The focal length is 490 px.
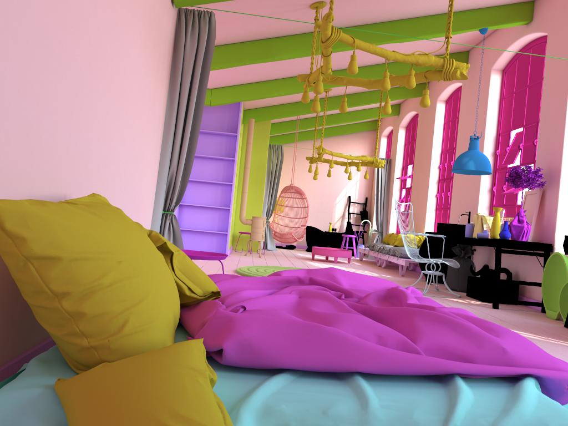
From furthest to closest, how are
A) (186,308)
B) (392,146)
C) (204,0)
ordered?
(392,146), (204,0), (186,308)

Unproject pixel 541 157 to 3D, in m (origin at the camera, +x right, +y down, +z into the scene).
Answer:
(3.26, -0.78, 6.23)

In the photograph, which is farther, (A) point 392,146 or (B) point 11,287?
(A) point 392,146

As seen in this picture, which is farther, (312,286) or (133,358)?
(312,286)

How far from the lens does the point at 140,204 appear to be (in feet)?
13.2

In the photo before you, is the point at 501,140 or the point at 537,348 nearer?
the point at 537,348

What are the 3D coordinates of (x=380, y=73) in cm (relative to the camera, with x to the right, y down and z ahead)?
(170, -256, 867)

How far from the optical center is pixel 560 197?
581cm

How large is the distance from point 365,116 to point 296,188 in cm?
317

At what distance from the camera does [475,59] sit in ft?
27.8

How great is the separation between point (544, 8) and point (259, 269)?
5183 millimetres

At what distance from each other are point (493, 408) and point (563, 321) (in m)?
4.07

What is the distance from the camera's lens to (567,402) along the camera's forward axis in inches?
86.8

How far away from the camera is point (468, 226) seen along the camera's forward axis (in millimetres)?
6924

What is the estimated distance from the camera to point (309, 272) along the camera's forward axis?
3.19 m

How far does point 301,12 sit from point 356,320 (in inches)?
190

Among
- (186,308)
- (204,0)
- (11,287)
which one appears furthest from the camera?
(204,0)

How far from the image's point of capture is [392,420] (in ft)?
5.00

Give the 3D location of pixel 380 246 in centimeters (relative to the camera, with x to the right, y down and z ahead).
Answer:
(213, 60, 1082)

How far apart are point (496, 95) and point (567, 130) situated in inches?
88.9

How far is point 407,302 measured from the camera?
228 centimetres

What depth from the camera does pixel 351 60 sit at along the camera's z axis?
4367mm

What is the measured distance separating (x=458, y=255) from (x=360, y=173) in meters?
7.21
